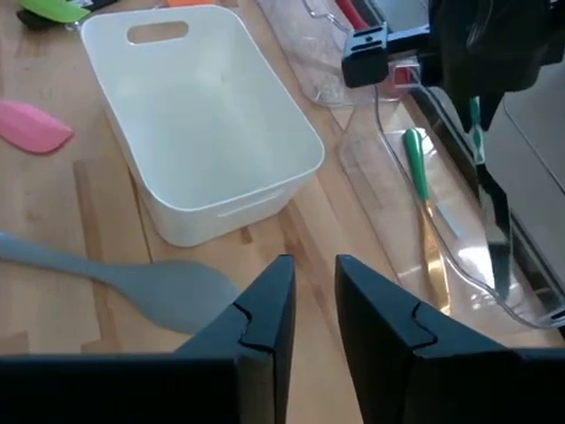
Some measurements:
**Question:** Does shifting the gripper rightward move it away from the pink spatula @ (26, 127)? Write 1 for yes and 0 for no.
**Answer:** 1

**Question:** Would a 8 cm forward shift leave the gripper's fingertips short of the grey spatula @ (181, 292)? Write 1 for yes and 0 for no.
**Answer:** 1

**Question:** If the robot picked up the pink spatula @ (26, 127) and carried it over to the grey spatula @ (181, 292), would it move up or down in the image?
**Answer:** Down

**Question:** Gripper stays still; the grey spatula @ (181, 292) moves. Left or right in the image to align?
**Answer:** Right

